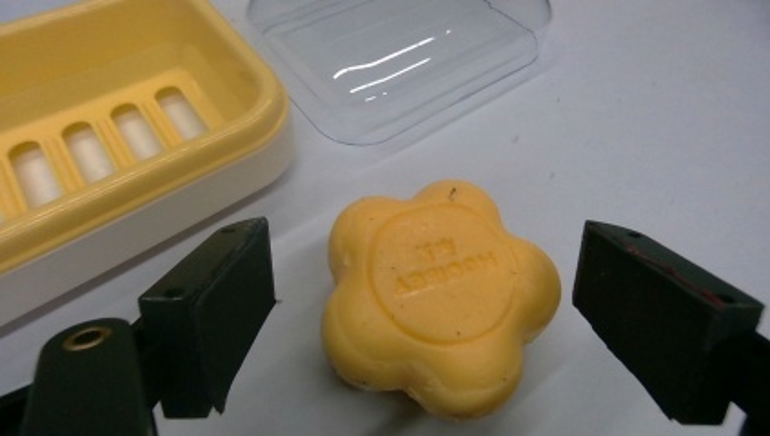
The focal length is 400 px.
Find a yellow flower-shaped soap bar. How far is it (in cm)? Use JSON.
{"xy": [445, 297], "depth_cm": 9.3}
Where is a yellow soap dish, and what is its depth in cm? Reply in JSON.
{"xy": [146, 102], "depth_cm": 15.6}
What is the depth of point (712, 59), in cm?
20.8
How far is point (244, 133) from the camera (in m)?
0.117
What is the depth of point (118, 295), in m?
0.124
